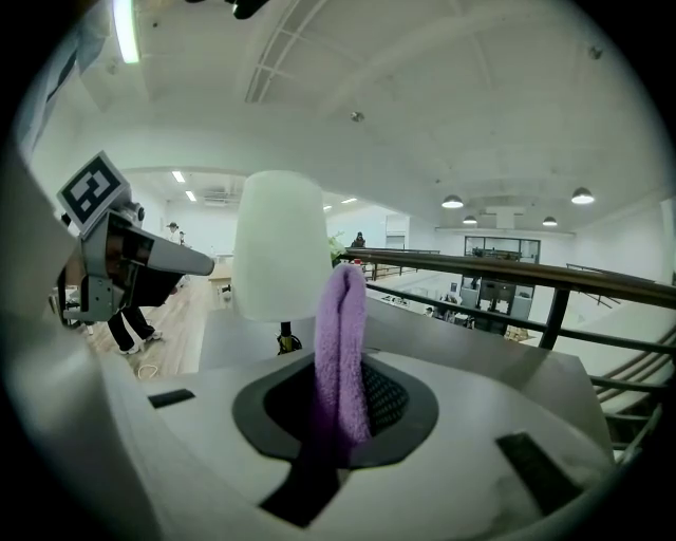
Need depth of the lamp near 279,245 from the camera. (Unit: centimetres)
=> 16.2
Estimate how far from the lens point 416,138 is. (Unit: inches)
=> 99.9
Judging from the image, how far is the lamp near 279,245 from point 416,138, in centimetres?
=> 388.7
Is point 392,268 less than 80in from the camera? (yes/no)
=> No
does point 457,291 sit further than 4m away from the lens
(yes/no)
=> Yes
